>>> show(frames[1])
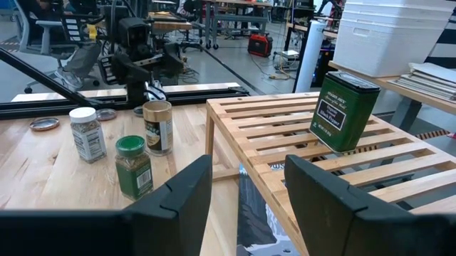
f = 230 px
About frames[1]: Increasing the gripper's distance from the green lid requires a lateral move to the right.
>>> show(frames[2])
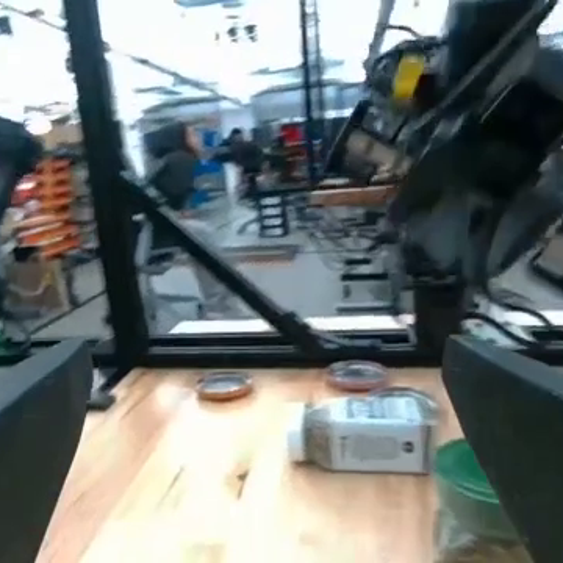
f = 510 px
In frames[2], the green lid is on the right.
